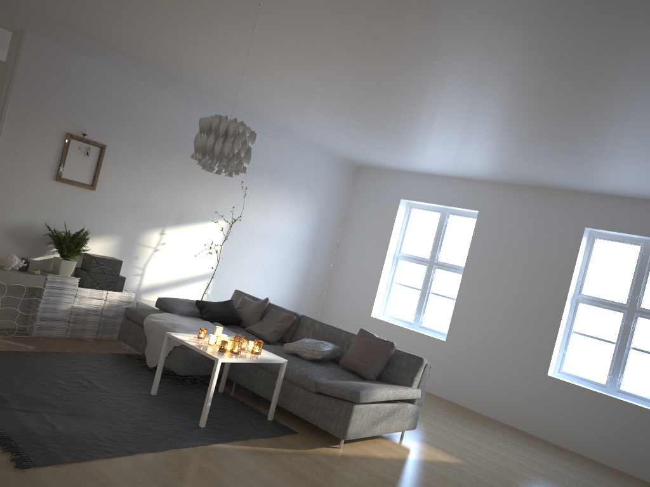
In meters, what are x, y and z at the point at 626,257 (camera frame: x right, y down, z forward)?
(3.33, 0.05, 6.22)

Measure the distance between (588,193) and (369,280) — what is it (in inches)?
121

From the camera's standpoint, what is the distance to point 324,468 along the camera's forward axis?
381 centimetres

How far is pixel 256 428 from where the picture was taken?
4.24 metres

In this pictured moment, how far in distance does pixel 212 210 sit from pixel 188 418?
3.17 metres

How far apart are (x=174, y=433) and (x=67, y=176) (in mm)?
2931

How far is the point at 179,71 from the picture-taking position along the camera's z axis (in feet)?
18.2

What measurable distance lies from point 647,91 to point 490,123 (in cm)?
147

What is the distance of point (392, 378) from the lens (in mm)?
4865

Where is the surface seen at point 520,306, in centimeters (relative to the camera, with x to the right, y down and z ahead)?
(230, 64, 662)

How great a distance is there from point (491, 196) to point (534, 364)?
6.90 feet

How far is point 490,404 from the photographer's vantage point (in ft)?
21.9

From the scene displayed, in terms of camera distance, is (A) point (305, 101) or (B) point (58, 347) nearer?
(B) point (58, 347)

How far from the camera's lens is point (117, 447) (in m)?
3.32

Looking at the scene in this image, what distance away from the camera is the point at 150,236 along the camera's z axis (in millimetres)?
6172

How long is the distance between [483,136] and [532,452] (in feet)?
10.3

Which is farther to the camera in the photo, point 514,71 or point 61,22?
point 61,22

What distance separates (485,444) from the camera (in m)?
5.41

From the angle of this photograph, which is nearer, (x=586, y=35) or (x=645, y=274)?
(x=586, y=35)

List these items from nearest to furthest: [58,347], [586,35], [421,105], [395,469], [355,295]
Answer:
[586,35]
[395,469]
[421,105]
[58,347]
[355,295]

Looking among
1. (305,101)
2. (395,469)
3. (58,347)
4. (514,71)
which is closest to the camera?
(514,71)

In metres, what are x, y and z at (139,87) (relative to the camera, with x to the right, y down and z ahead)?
(-1.89, -1.69, 5.76)

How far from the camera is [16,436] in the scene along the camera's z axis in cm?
313
